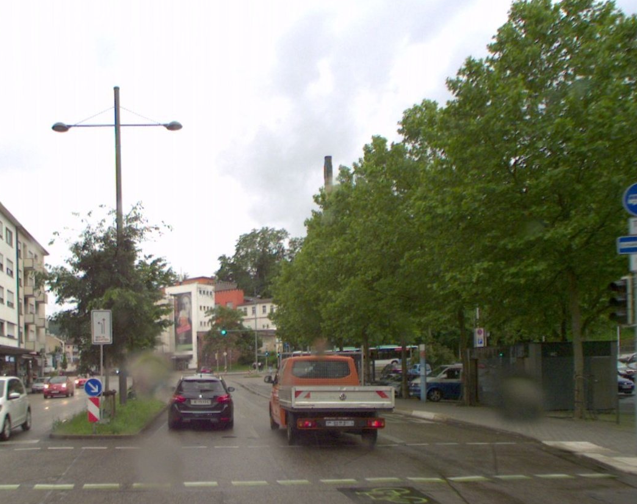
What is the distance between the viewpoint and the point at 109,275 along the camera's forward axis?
605 inches

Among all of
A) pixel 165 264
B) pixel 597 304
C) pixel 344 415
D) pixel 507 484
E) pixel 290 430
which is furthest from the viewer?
pixel 597 304

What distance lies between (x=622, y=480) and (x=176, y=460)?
666 cm

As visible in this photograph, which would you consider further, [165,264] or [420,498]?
[165,264]

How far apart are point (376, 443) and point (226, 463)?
3.71 m

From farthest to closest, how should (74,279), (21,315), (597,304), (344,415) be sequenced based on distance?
(21,315) > (597,304) > (74,279) > (344,415)

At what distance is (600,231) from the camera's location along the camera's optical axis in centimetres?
2010

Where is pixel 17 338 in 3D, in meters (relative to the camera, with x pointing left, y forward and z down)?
(29.33, 52.83, 7.70)

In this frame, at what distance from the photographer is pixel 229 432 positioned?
558 inches

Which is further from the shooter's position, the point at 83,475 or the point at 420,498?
the point at 83,475

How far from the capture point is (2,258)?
1947 inches

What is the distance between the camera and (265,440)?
41.8ft

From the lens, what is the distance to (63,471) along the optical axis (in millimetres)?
8072

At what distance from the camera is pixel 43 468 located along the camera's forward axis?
833 centimetres

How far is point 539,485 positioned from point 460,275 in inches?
425

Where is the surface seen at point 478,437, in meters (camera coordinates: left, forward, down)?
(-3.60, 14.42, 4.29)

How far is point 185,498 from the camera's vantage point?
22.4 ft

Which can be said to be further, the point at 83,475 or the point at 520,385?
the point at 520,385

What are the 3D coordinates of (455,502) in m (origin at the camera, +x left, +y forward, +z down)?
(-1.60, 7.16, 2.93)

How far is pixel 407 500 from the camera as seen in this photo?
23.3 feet

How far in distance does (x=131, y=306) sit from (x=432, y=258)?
1269 cm

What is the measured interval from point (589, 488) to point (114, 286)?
37.7ft

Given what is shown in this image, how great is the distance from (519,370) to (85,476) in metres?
21.4
